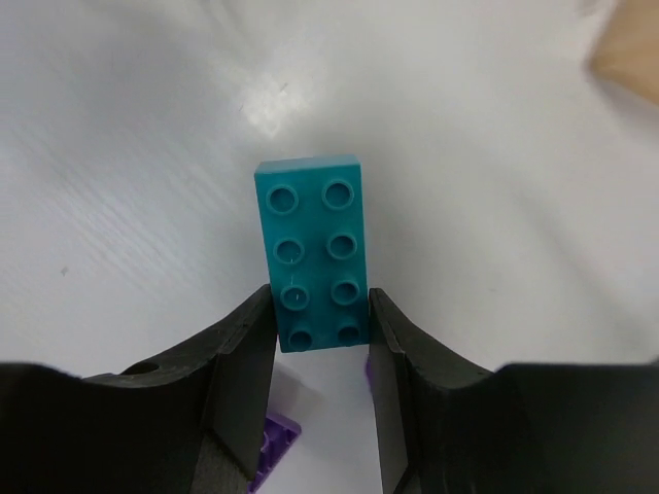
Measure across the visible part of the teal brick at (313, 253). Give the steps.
True size ≈ 3.0 cm
Opposite edges: (266, 258), (365, 249)
Size in the image = √((365 − 266)² + (258 − 249)²) = 99 px
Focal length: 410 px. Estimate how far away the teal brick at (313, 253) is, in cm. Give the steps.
Depth = focal length × true size ÷ size in the image = 410 × 3.0 ÷ 99 = 12.4 cm
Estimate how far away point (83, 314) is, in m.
0.181
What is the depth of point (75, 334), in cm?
18.3
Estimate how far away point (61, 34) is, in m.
0.154
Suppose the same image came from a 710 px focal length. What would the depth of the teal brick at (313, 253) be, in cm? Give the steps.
Depth = focal length × true size ÷ size in the image = 710 × 3.0 ÷ 99 = 21.5 cm
